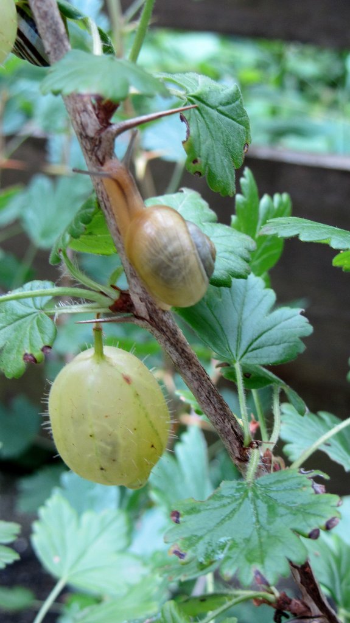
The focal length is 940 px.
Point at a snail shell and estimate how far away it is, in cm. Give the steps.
Pixel: (170, 255)
Edges: (141, 210), (197, 300)
Size in pixels = √((197 − 141)² + (300 − 210)²) = 106 px
True size ≈ 1.6 cm
Depth = focal length × true size ÷ size in pixels = 940 × 1.6 ÷ 106 = 14.2 cm
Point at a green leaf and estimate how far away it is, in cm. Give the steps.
Pixel: (252, 525)
Edges: (167, 541), (338, 502)
Size in pixels = √((338 − 167)² + (541 − 502)²) = 175 px
True size ≈ 3.0 cm
Depth = focal length × true size ÷ size in pixels = 940 × 3.0 ÷ 175 = 16.1 cm
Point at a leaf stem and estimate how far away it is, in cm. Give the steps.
Pixel: (242, 404)
Edges: (237, 361), (247, 445)
Size in pixels = √((247 − 237)² + (445 − 361)²) = 85 px
True size ≈ 1.6 cm
Depth = focal length × true size ÷ size in pixels = 940 × 1.6 ÷ 85 = 17.7 cm
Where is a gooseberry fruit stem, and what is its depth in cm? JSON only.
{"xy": [98, 341], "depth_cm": 16.3}
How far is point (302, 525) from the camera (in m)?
0.158
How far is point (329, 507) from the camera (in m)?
0.160
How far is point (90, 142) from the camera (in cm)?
14.9
